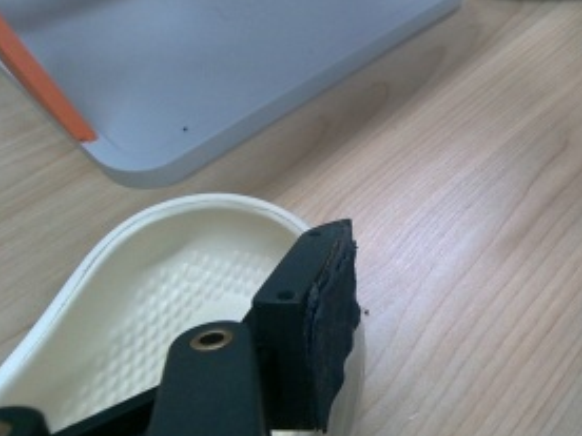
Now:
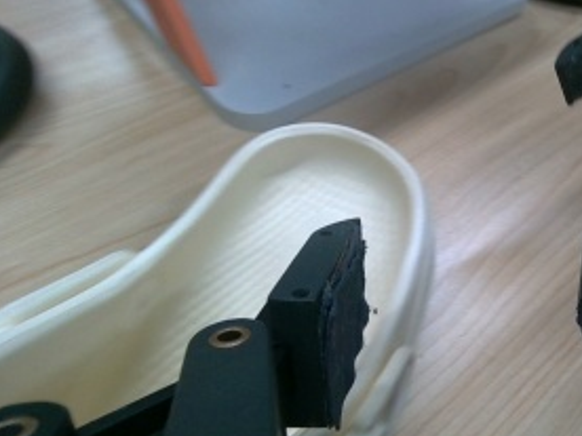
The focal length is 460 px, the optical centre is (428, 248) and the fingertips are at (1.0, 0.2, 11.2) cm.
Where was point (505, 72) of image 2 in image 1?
[445, 79]
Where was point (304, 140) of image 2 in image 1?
[186, 217]
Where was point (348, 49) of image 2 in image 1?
[258, 74]
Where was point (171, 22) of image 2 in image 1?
[15, 64]
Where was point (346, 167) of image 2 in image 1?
[246, 240]
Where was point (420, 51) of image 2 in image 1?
[345, 66]
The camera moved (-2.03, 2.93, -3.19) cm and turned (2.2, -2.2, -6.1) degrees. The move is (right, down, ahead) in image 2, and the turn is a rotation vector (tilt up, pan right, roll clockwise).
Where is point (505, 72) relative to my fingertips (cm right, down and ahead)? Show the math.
In image 1: (445, 79)
Lens distortion: small
With the camera's turn undone = (445, 79) rotated by (-2.2, 2.2, 6.1) degrees = (479, 102)
Shift in y = 102 - 72 = 30 px
Pixels from centre = 102 - 248 = -146 px
Depth = (focal length * move down - pixels from centre * move ahead) / shift = (460 * 2.93 - (-146) * (-3.19)) / 30 = (1347.8 - 465.74) / 30 = 882.06 / 30 = 29.4 cm
Right of the camera = (x - centre x) * depth / focal length = (505 - 428) * 29.4 / 460 = 4.9 cm
Down from the camera = (y - centre y) * depth / focal length = (72 - 248) * 29.4 / 460 = -11.2 cm
From the fingertips = (right, down, depth) - fingertips = (4.9, -11.2, 29.4) - (1.0, 0.2, 11.2) = (3.9, -11.4, 18.2) cm
Is that point where the fingertips would close? no
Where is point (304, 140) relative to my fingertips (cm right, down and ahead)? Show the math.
In image 1: (186, 217)
Lens distortion: small
With the camera's turn undone = (186, 217) rotated by (-2.2, 2.2, 6.1) degrees = (212, 211)
Shift in x = 212 - 304 = -92 px
Pixels from centre = 212 - 428 = -216 px
Depth = (focal length * move right - pixels from centre * move ahead) / shift = (460 * (-2.03) - (-216) * (-3.19)) / (-92) = (-933.8 - 689.04) / (-92) = -1622.84 / (-92) = 17.6 cm
Right of the camera = (x - centre x) * depth / focal length = (304 - 428) * 17.6 / 460 = -4.7 cm
Down from the camera = (y - centre y) * depth / focal length = (140 - 248) * 17.6 / 460 = -4.1 cm
From the fingertips = (right, down, depth) - fingertips = (-4.7, -4.1, 17.6) - (1.0, 0.2, 11.2) = (-5.7, -4.3, 6.4) cm
Is that point where the fingertips would close? no
